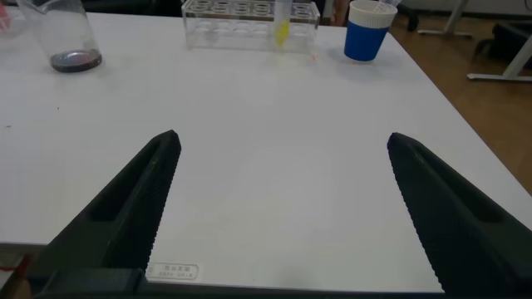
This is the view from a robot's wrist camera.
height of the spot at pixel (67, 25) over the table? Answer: 7.1 centimeters.
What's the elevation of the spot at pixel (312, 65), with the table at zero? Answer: 0.0 centimeters.
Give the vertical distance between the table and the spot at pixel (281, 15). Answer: 6.3 centimeters.
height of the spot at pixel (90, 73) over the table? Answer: 0.0 centimeters.
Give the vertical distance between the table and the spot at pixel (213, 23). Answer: 2.2 centimeters.
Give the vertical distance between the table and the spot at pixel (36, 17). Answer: 8.4 centimeters.
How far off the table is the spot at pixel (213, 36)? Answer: 1.9 centimeters.
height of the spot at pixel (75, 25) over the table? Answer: 6.9 centimeters.
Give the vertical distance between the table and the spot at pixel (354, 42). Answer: 3.6 centimeters.
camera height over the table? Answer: 21.8 centimeters.
